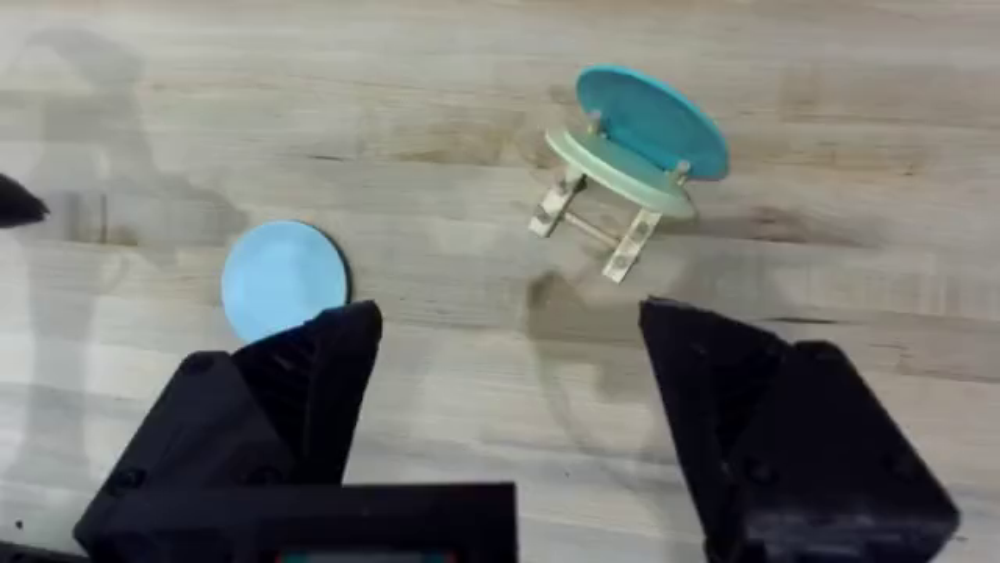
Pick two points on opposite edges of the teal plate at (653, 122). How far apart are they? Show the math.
True size ≈ 10.8 cm
Edge pixels: (579, 81), (728, 161)
Size in the image = √((728 − 579)² + (161 − 81)²) = 169 px
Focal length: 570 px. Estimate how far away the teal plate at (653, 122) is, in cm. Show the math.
Distance = focal length × true size / size in the image = 570 × 10.8 / 169 = 36.4 cm
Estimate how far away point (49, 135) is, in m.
0.536
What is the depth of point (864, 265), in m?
0.424
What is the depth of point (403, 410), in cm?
48.0
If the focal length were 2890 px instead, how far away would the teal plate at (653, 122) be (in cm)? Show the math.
Distance = focal length × true size / size in the image = 2890 × 10.8 / 169 = 184.7 cm
